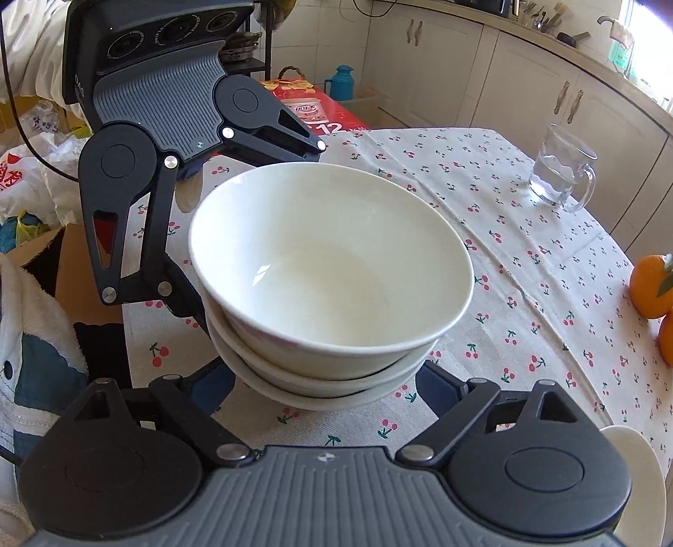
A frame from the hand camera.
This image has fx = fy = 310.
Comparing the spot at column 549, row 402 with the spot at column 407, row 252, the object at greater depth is the spot at column 407, row 252.
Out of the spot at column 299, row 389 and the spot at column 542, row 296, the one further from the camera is the spot at column 542, row 296.
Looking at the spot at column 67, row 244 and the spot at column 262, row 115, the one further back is the spot at column 67, row 244.
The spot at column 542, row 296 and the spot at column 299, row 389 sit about 25 cm from each other.
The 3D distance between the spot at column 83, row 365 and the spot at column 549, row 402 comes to 33 cm.
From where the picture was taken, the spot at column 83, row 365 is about 22 cm away.
